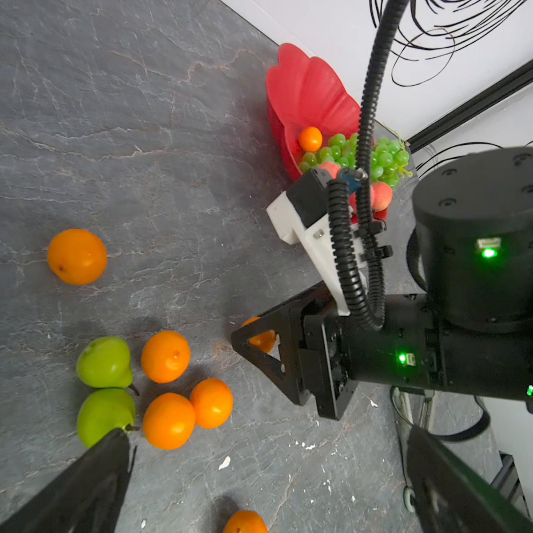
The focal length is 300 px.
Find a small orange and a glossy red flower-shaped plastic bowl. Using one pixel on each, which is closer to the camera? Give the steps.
Small orange: at (75, 250), depth ≈ 18.2 cm
Glossy red flower-shaped plastic bowl: at (309, 98), depth ≈ 45.7 cm
Compare the depths: 18.2 < 45.7
Answer: small orange
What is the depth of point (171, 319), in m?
0.239
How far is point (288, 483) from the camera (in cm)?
26.6
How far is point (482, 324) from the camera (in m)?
0.137
